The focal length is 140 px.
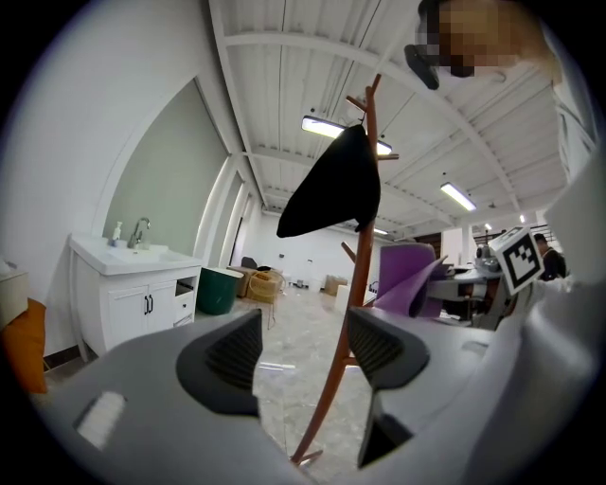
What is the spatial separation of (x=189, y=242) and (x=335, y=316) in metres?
2.91

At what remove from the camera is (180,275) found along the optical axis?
2.869ft

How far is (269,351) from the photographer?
1.23 meters

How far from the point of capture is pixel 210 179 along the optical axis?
6.262 feet

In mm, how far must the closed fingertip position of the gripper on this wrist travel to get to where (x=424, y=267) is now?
201

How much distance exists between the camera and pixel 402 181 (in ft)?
7.88

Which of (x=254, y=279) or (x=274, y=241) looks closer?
(x=254, y=279)

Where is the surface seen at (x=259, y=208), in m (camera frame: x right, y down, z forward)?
(-1.458, -1.018, 4.328)

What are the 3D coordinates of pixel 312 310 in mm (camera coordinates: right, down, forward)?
(147, 1483, 2864)

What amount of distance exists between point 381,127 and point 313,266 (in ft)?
13.22

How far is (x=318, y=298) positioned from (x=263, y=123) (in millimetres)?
4173

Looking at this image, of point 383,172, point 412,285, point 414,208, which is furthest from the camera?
point 414,208

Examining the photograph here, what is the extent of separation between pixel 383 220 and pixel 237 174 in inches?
171.96

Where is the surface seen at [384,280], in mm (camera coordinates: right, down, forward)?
(140, 71, 230)

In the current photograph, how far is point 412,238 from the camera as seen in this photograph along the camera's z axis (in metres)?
4.43

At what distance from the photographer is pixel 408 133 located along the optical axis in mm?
1385

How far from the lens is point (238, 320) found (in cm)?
6.9

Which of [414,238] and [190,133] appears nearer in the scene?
[190,133]

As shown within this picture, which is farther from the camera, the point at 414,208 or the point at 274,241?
the point at 274,241

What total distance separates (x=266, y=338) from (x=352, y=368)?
1.01 metres

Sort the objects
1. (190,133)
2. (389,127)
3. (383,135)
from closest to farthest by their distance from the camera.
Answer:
1. (190,133)
2. (389,127)
3. (383,135)

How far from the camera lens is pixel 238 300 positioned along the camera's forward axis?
2408 mm

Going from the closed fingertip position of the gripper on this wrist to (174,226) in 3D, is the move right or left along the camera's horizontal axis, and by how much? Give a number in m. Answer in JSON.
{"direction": "left", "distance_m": 1.601}

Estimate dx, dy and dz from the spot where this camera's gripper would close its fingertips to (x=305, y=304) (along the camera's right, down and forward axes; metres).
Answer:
(-0.024, 1.433, 3.049)

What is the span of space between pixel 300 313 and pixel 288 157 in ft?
9.61

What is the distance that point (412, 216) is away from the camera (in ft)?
11.98

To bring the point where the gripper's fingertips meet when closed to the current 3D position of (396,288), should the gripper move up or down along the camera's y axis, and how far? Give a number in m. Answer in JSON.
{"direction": "down", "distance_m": 0.027}
